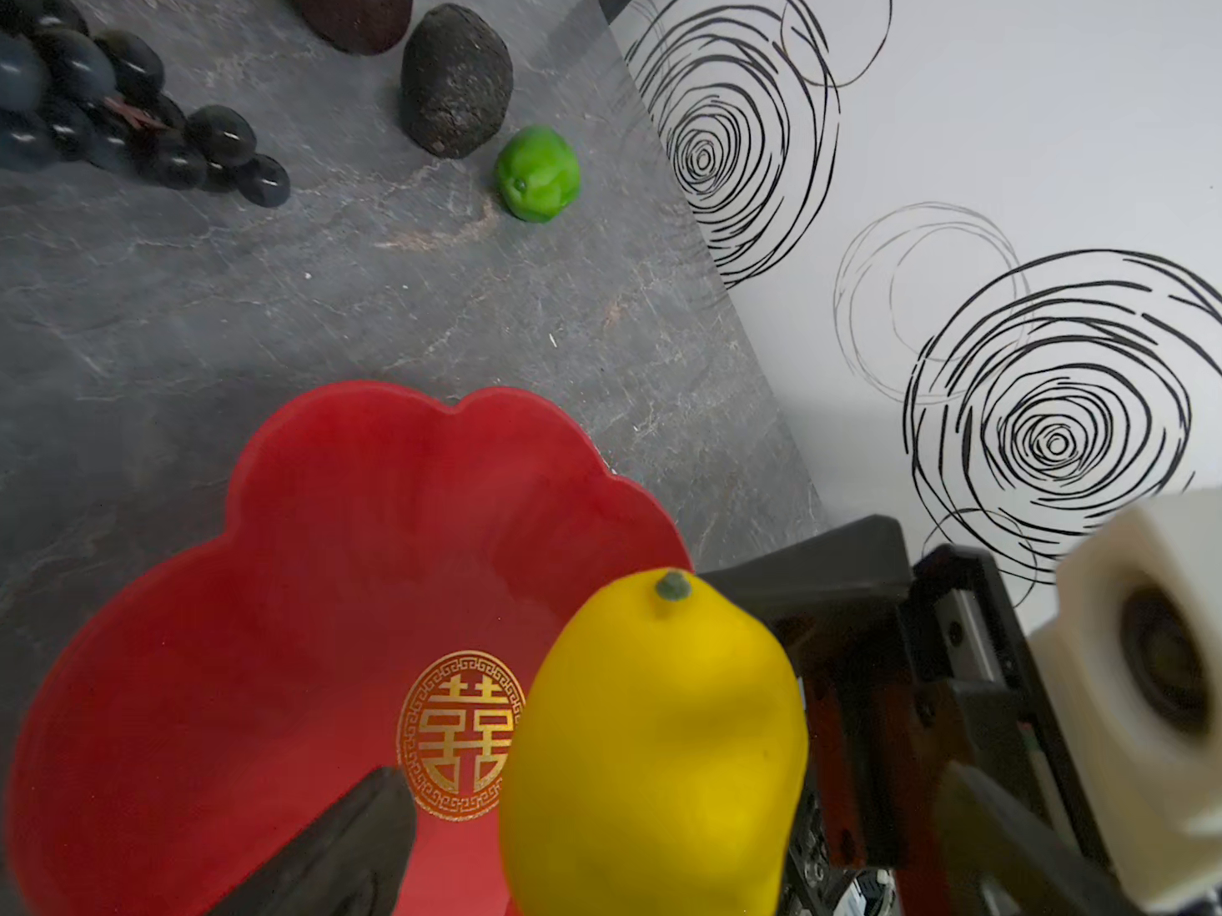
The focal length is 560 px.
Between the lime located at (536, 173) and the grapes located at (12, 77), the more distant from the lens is the lime.
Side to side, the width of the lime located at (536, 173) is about 5.6 cm.
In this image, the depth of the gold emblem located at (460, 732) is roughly 22.7 cm.
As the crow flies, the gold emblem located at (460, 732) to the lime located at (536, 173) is 29.9 cm.
